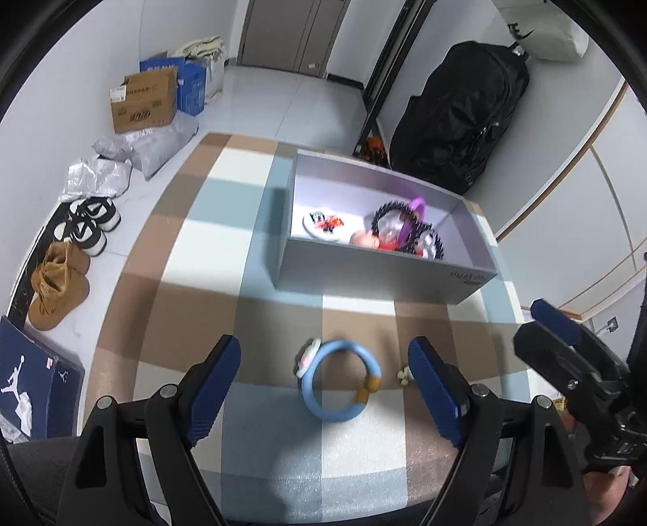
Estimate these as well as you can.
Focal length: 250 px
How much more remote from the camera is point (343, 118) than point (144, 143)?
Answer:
approximately 706 mm
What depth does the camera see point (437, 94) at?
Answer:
approximately 401 mm
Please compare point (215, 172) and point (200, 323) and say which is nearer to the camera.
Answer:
point (200, 323)
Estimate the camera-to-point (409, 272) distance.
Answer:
approximately 169 mm
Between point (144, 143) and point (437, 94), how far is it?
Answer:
approximately 937 mm
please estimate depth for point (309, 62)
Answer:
approximately 1651 mm
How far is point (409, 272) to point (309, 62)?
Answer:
approximately 2457 mm
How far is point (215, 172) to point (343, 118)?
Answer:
approximately 1441 mm
